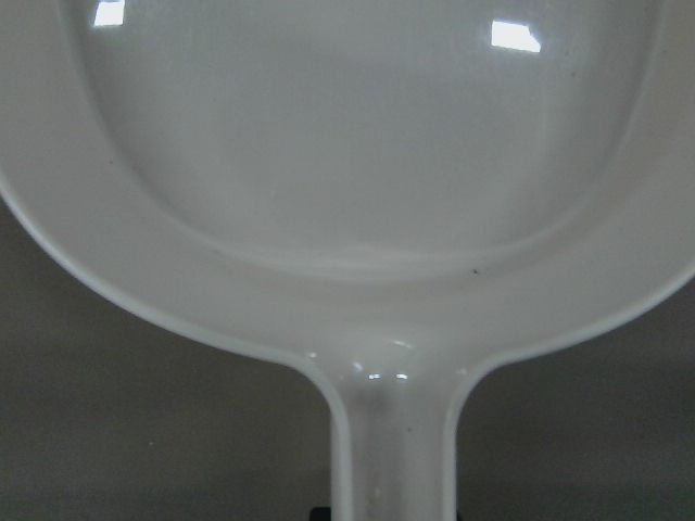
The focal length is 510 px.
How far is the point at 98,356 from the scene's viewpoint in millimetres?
195

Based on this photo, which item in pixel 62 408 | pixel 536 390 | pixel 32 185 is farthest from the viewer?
pixel 536 390

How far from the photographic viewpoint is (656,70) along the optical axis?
6.66 inches

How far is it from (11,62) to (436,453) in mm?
159

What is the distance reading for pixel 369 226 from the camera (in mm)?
176

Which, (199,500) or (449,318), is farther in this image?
(199,500)

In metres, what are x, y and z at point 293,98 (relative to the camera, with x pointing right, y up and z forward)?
(-0.018, 0.056, 0.171)

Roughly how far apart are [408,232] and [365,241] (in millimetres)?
16

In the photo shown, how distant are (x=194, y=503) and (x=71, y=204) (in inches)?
5.45

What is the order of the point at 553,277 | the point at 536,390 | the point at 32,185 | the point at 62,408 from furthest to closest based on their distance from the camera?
the point at 536,390
the point at 62,408
the point at 553,277
the point at 32,185

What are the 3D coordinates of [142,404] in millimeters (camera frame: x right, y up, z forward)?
(-82, -56, 201)

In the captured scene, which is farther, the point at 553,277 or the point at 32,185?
the point at 553,277

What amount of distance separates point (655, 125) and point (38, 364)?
0.237 metres

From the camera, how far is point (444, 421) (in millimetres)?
136

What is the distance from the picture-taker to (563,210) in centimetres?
17.6

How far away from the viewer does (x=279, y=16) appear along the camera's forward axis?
0.168m

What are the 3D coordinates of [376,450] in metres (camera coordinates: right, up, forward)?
(0.007, -0.049, 0.132)

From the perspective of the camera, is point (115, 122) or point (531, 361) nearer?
point (115, 122)

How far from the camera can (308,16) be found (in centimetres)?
16.9

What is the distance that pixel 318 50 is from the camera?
170mm

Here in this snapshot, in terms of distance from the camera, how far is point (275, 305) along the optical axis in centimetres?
15.2

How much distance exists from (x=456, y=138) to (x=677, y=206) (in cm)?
7.0

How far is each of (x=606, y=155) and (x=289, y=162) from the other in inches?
4.31
